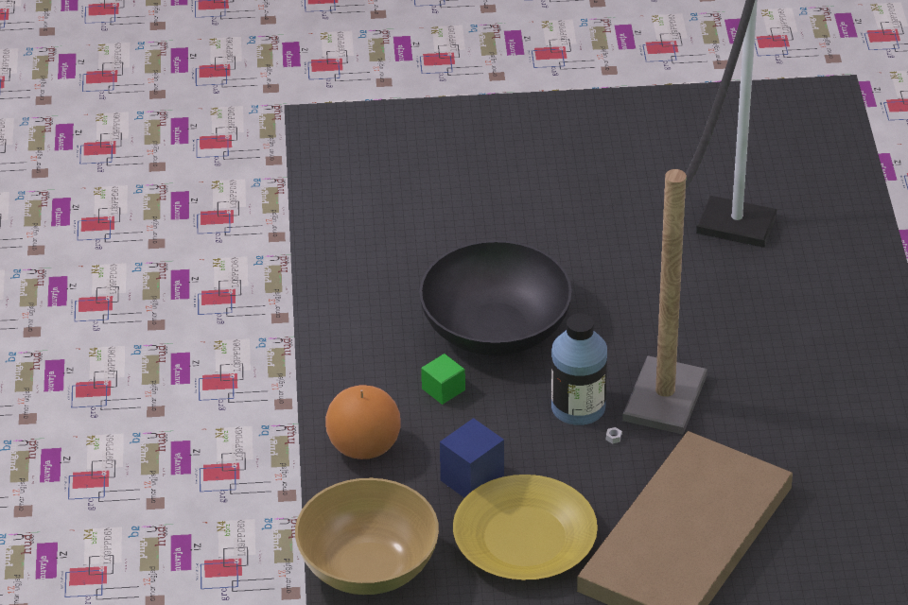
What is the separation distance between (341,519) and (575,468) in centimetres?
27.3

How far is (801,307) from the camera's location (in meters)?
3.538

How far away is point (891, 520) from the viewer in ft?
10.772

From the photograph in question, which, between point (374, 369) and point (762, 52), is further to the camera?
point (762, 52)

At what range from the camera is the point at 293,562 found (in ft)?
13.523

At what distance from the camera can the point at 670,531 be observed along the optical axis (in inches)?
127.55

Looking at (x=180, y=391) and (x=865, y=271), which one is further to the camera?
(x=180, y=391)

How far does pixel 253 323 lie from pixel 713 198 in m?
1.033

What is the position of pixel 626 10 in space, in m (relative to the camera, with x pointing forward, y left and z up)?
(5.034, -0.288, 0.486)

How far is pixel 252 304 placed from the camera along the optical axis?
4.509 m

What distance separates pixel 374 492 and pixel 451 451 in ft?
0.317

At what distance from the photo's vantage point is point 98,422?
4329 mm

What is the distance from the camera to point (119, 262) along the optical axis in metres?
4.584

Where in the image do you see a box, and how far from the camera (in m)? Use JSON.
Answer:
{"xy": [686, 527], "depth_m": 3.244}

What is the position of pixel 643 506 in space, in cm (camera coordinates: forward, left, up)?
(326.8, -20.5, -22.1)

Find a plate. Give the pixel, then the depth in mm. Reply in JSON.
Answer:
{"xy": [525, 527], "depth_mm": 3277}

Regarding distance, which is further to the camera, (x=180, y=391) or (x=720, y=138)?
(x=180, y=391)

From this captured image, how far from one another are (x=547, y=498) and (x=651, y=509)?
117 mm

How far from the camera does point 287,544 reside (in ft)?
13.605
